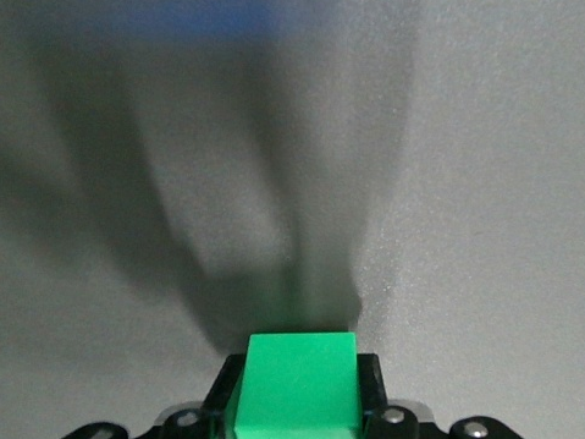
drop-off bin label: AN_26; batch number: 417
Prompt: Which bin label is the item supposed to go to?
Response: The item should go to the bin labelled AN_26.

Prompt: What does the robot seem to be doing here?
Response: It seems to be picking up or holding a green block.

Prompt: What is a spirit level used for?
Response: A spirit level is used to check whether a surface is perfectly horizontal or vertical.

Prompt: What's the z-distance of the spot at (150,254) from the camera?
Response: 137 mm

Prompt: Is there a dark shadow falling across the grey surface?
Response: Yes, a dark shadow falls across the surface.

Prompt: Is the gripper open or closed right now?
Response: It looks closed on the object between its fingers.

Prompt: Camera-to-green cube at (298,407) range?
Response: 132 mm

